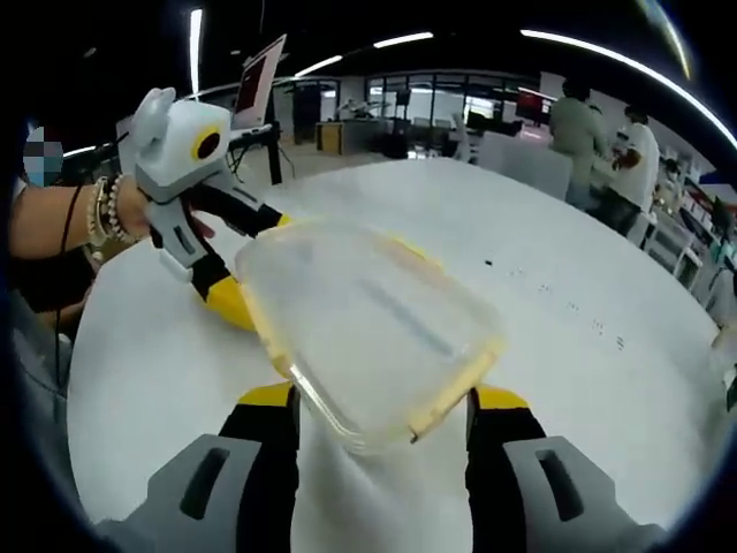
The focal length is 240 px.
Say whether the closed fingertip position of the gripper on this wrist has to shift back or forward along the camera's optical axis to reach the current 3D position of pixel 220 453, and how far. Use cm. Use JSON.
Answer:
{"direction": "back", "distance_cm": 7.9}

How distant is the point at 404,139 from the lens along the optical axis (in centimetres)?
459.4

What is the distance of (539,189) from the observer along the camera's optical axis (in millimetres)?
896

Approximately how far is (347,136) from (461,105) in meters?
2.495

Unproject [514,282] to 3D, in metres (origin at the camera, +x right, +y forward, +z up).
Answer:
(0.161, 0.257, -0.002)

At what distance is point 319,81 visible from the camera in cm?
419.0

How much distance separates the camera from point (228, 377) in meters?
0.154

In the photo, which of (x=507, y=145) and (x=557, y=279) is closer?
(x=557, y=279)

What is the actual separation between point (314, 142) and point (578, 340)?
600.6cm

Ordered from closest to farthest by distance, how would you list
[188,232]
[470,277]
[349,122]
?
1. [188,232]
2. [470,277]
3. [349,122]

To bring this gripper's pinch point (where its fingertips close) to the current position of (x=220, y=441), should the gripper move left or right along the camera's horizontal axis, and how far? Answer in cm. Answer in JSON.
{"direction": "left", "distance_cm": 6.1}

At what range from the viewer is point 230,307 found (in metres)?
0.140

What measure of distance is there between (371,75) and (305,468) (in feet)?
21.874

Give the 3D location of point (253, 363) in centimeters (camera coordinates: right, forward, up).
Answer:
(-9.8, 16.8, -6.6)

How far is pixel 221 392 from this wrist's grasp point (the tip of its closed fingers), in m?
0.134

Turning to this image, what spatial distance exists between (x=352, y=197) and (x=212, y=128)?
33.7 cm

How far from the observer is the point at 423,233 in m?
0.338

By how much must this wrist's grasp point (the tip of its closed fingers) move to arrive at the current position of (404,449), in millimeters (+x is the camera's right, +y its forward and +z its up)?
(6, -3, -50)

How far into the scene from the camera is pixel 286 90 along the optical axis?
3.996 meters

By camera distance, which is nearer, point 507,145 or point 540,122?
point 507,145

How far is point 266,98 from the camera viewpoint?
15.46 inches

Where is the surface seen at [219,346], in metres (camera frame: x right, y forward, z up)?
(-0.139, 0.176, -0.058)

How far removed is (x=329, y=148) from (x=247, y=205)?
17.337 feet

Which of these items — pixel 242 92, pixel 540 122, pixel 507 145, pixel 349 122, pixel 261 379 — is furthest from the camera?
pixel 349 122

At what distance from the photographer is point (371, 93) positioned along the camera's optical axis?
4.650 metres

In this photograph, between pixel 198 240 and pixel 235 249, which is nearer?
pixel 198 240

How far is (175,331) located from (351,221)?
0.282 metres
